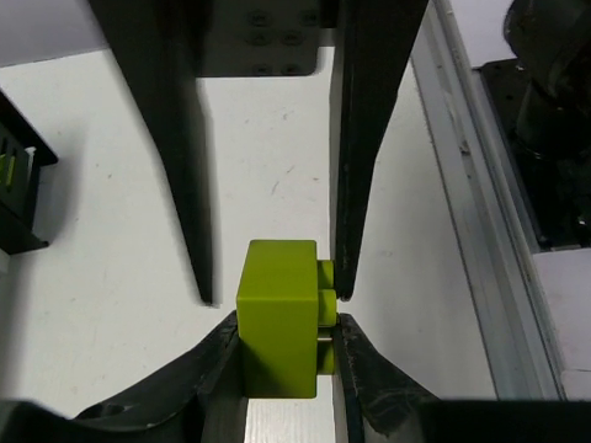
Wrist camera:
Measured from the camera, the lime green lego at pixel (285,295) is 5 inches away.
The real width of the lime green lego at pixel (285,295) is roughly 1 inch.
